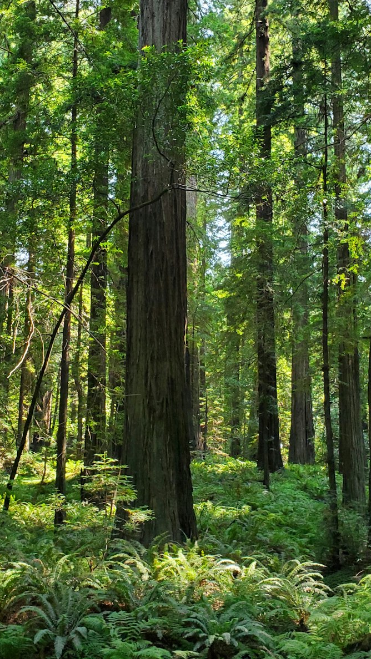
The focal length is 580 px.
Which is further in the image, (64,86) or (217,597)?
(64,86)

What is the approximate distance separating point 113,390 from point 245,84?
1094cm

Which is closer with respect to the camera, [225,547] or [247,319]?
[225,547]

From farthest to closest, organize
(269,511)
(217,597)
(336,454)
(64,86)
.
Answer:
(336,454) → (64,86) → (269,511) → (217,597)

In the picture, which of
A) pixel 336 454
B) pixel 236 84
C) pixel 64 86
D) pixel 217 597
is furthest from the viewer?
pixel 336 454

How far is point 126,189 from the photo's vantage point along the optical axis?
8.50 meters

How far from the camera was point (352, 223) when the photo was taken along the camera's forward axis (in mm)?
8206

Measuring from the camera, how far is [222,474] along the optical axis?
45.2ft

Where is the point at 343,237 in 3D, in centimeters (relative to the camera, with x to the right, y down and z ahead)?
(214, -125, 780)

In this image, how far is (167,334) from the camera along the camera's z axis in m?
6.93

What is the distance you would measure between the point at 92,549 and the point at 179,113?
4811 mm

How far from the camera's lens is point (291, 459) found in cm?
1970

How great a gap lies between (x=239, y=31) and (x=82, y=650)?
58.0 ft

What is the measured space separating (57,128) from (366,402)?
17110 mm

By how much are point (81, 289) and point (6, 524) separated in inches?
197

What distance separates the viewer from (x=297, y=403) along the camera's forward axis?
18171 millimetres

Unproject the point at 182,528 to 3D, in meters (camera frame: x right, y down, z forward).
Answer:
(-0.03, 2.32, 6.74)

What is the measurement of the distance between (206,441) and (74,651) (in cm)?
1938

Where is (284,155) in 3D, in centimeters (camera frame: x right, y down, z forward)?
(134, -235, 782)

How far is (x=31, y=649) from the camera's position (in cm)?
440

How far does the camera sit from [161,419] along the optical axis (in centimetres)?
672

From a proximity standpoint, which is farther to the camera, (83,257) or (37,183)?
(83,257)

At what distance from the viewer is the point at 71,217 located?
8.69 m
